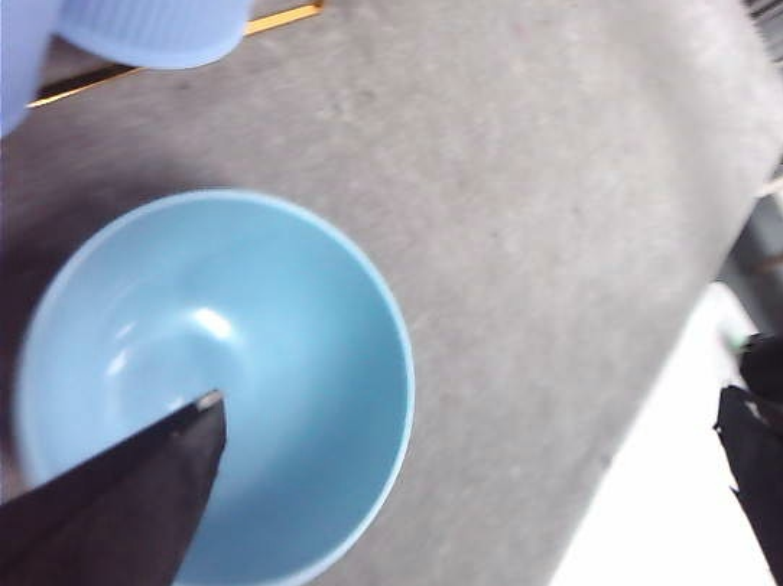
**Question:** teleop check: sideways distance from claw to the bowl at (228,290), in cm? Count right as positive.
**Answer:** -9.2

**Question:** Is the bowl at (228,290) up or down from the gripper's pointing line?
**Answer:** down

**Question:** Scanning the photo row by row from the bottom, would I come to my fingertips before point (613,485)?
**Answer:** no

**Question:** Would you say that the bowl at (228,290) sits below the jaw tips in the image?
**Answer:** no

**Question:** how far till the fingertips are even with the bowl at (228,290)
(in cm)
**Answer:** 11.9

